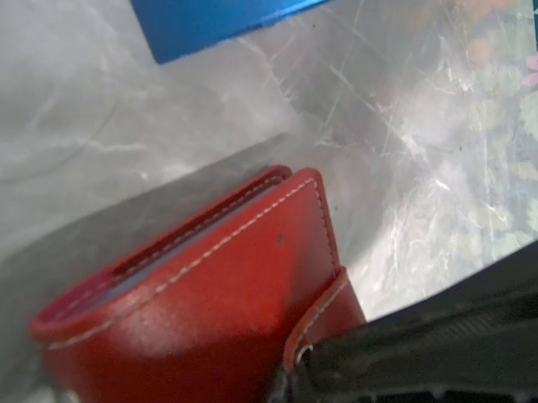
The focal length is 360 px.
Q: Which way should the end effector shift to line up with the wallet at <166, 341>, left or right? Reply in plain English.
A: Hmm, left.
Q: To aim at the wallet at <166, 341>, must I shift up or down in what my camera sees? Reply in plain English.
A: Direction: up.
